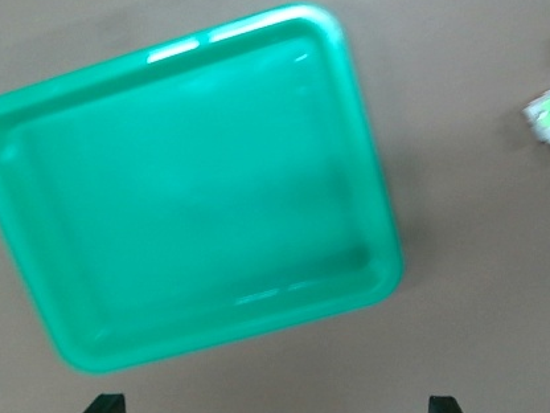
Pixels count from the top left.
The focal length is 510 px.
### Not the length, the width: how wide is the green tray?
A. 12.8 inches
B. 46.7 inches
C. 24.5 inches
A. 12.8 inches

